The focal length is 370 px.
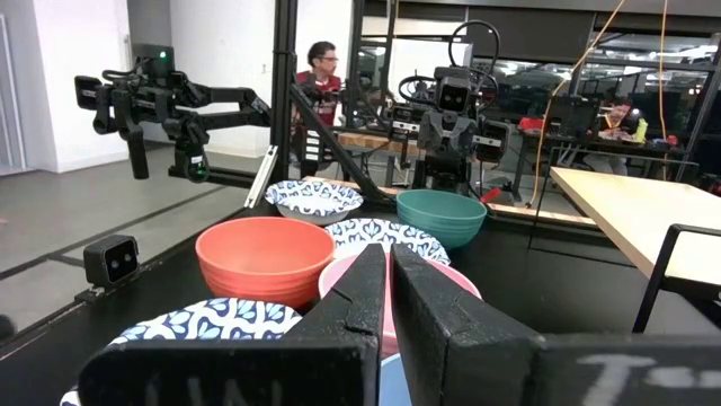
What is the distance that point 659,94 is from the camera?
3282mm

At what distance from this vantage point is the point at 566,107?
299.6cm

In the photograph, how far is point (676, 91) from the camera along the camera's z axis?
3278 mm

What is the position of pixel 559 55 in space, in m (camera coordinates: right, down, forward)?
(1.884, -1.352, 3.385)

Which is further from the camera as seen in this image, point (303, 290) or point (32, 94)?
point (32, 94)

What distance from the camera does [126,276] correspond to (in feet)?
1.422

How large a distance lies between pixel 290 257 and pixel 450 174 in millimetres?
379

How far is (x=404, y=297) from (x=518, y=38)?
3.975 meters

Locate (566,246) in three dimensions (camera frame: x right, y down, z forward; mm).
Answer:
(357, 79, 622)

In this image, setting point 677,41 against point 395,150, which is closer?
point 395,150

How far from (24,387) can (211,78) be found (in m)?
3.932

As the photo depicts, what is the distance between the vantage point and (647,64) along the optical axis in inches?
129.27

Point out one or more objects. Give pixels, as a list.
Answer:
- table [653,214]

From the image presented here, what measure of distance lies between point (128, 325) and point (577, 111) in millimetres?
3404

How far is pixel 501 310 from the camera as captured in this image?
44.8cm

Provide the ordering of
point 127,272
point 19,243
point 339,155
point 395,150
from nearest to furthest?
1. point 127,272
2. point 339,155
3. point 395,150
4. point 19,243

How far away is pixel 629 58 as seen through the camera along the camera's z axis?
329.8cm

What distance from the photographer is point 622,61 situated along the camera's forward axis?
331.3 centimetres
